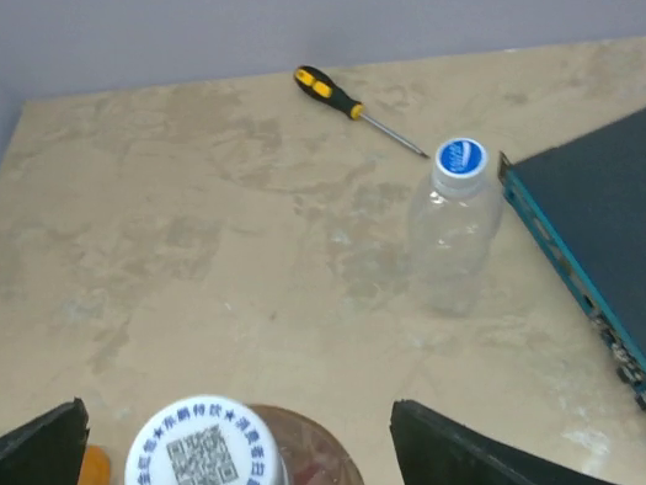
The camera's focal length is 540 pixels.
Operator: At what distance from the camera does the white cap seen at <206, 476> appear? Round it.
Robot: around 0.10m
